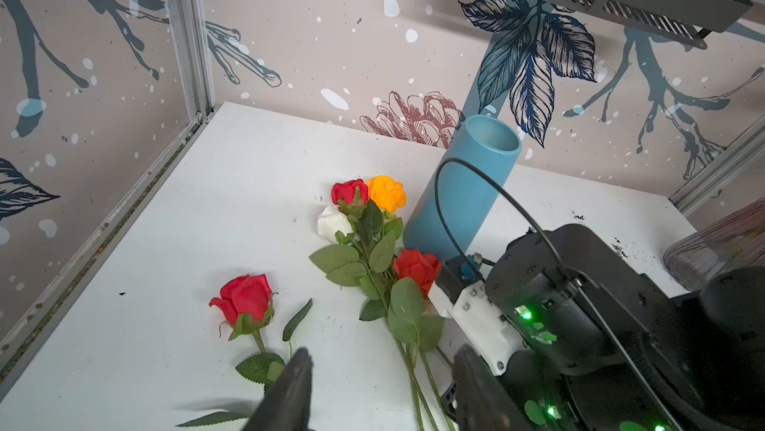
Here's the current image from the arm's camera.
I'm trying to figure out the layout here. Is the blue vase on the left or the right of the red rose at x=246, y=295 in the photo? right
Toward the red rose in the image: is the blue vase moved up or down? down
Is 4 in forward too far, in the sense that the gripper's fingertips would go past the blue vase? no
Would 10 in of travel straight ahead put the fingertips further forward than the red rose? yes
